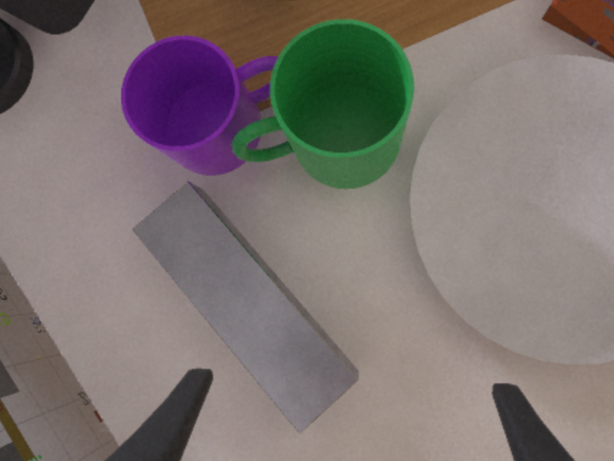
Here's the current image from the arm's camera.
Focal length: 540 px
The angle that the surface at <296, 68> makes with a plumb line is 0 deg.
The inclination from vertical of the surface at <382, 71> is 0 deg.
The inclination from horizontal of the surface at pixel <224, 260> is 0 deg.
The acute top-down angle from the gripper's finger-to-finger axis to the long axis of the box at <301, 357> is 46 deg.
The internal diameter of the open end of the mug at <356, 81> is 84 mm.
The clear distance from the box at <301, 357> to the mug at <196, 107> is 12 mm.
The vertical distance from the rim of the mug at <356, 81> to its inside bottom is 108 mm.
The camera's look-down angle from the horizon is 82 deg.
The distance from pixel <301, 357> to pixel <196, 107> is 221 mm.
